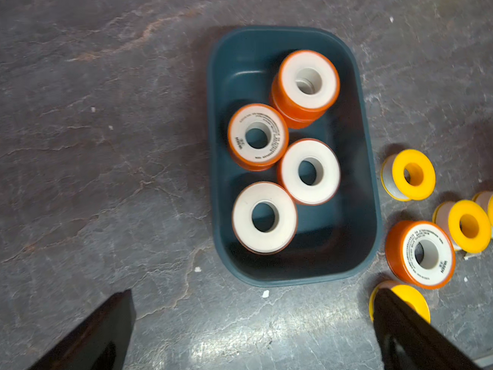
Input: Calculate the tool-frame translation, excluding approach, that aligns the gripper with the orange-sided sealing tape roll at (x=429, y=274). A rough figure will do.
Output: 8 in right, 6 in down
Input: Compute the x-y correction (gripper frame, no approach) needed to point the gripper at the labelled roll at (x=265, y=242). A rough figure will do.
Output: 1 in right, 4 in down
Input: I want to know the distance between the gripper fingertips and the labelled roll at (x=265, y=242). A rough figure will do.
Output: 7 in
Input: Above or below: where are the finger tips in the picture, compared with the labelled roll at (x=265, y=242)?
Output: below
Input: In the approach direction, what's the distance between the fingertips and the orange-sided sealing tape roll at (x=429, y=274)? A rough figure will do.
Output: 5 in
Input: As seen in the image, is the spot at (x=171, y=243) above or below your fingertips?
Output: above
